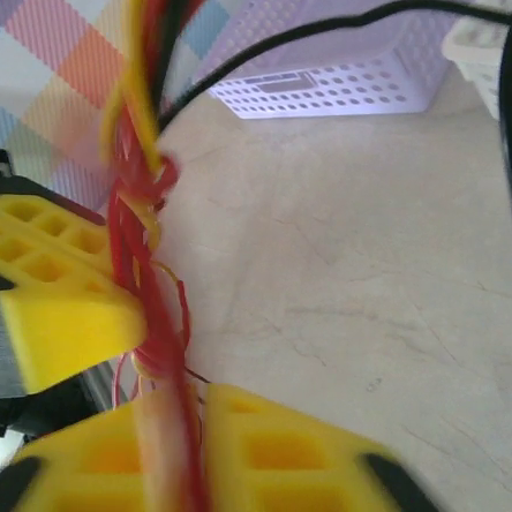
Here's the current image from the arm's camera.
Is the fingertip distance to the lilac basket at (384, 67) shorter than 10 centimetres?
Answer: nope
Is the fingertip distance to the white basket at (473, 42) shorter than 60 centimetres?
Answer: yep
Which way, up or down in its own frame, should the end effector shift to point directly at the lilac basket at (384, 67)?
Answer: up
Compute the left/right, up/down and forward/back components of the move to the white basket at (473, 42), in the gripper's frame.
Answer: right by 18.1 centimetres, up by 5.7 centimetres, forward by 25.3 centimetres
